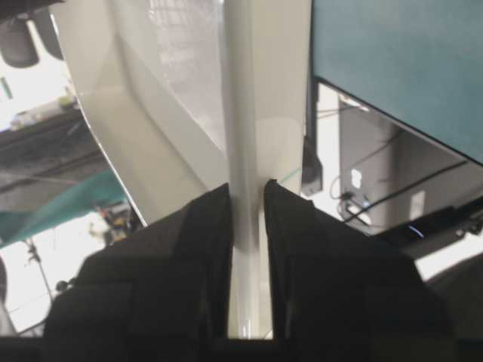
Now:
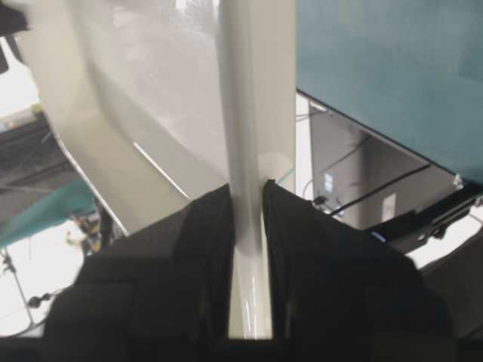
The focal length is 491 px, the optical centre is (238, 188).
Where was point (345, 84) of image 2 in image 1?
[380, 78]
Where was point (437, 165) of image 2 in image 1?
[475, 161]
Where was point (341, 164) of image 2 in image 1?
[370, 159]
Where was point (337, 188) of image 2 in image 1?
[365, 184]
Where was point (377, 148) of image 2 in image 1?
[408, 145]
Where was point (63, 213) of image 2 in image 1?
[87, 205]
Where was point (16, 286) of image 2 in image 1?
[40, 275]
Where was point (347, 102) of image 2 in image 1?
[382, 96]
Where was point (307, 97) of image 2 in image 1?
[340, 91]
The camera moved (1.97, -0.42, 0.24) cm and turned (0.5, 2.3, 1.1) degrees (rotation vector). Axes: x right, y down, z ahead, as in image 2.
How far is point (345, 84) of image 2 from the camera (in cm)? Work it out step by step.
In image 1: (380, 78)
Lens distortion: small
With the camera's turn undone = (380, 78) rotated by (-0.5, -2.3, -1.1) degrees = (357, 81)
Parallax in x = 357 - 345 = 12 px
Pixels from centre = 357 - 238 = 119 px
Depth = (focal length * move right - pixels from centre * move ahead) / parallax = (491 * 1.97 - 119 * 0.24) / 12 = (967.27 - 28.56) / 12 = 938.71 / 12 = 78.2 cm
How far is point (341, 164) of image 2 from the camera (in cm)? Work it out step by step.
In image 1: (370, 159)
Lens distortion: small
With the camera's turn undone = (370, 159) rotated by (-0.5, -2.3, -1.1) degrees = (348, 161)
Parallax in x = 348 - 341 = 7 px, too small to triangulate
Depth by eye: about 134.9 cm
